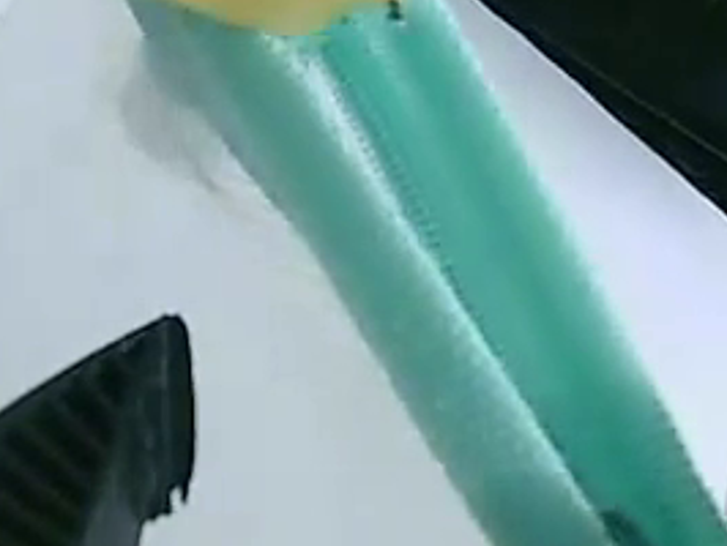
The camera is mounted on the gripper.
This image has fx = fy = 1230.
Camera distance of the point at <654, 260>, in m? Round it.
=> Roughly 0.49 metres.
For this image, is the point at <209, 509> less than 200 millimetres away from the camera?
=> no
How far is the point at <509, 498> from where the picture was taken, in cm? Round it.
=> Somewhere near 13 centimetres.
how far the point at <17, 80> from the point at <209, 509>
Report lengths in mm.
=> That's roughly 149 millimetres.
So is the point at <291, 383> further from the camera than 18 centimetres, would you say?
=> yes
